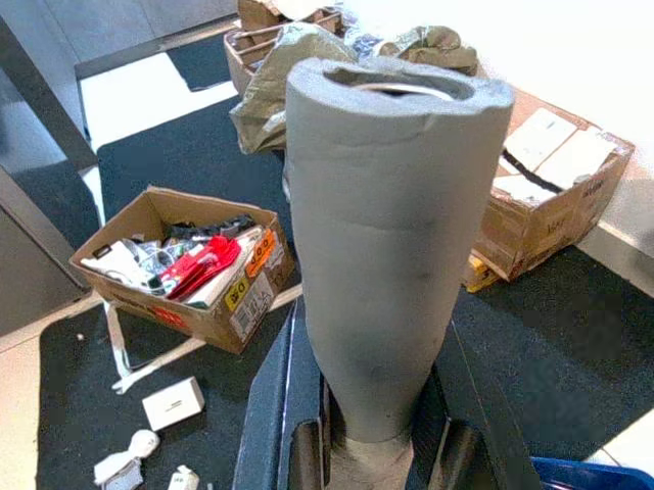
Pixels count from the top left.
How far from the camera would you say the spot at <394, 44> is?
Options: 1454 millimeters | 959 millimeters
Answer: 959 millimeters
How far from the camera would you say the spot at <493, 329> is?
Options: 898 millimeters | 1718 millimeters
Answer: 898 millimeters
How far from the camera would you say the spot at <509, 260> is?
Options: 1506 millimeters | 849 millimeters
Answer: 849 millimeters
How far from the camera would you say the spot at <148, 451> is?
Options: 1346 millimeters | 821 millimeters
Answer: 821 millimeters
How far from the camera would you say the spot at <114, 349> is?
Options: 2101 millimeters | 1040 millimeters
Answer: 1040 millimeters
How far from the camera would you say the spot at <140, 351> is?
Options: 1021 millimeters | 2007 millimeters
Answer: 1021 millimeters
